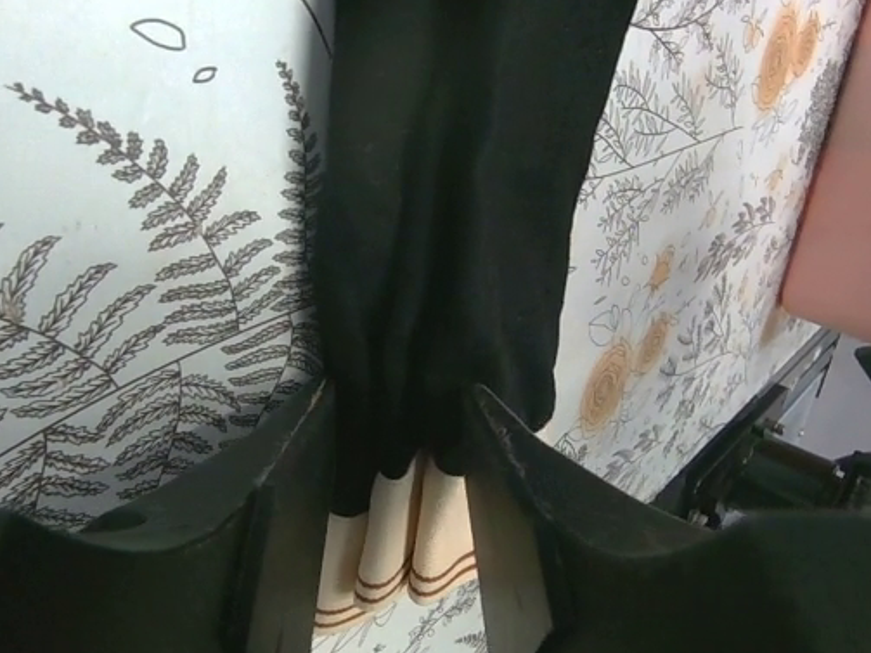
1. How far the fingers are from the black fabric @ <482, 12>? Answer in cm. Roughly is fine.
8 cm.
